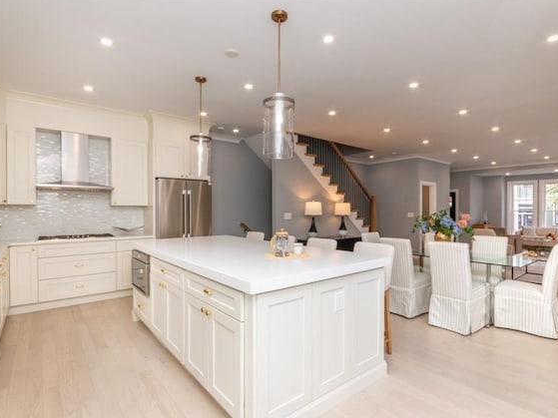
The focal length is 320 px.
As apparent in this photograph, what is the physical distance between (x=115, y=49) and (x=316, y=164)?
4.63 metres

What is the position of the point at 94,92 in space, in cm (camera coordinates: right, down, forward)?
(-234, -148, 402)

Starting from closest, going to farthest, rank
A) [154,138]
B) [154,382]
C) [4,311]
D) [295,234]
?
[154,382]
[4,311]
[154,138]
[295,234]

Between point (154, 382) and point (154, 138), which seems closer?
point (154, 382)

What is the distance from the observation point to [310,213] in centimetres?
640

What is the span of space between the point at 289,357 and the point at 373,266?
89 centimetres

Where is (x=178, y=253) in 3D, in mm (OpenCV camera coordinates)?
(-844, 378, 2662)

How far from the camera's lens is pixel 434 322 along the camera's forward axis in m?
3.55

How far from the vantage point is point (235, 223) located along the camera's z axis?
6517 mm

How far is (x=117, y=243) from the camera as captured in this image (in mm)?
4658

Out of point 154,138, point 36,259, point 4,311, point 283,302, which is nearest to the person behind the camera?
point 283,302

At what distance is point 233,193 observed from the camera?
6469 millimetres

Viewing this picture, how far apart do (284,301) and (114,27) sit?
2562 mm

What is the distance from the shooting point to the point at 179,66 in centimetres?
330

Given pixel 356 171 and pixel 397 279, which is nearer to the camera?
pixel 397 279

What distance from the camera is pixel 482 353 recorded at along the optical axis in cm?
288

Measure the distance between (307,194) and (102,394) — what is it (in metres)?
5.04

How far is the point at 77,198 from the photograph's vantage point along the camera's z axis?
4.86 m

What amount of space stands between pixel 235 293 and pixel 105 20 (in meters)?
2.37

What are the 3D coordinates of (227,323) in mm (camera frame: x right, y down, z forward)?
(-303, 673, 1857)

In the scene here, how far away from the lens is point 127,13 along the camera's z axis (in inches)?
95.0

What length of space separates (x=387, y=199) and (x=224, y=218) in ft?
16.7

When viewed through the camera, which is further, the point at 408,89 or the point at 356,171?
the point at 356,171
